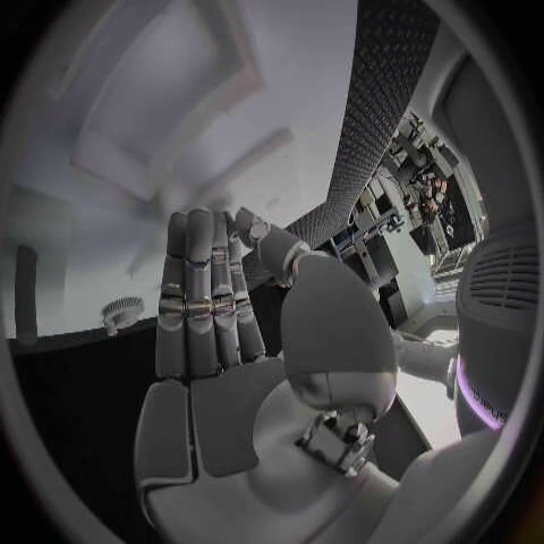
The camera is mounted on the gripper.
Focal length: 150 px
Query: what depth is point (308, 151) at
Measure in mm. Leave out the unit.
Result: 114
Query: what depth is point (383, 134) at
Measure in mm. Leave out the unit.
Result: 132
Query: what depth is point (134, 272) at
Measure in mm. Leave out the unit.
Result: 120
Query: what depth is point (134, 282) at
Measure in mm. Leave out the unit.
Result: 133
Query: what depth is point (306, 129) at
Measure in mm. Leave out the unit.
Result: 92
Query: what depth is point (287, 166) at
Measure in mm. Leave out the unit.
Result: 119
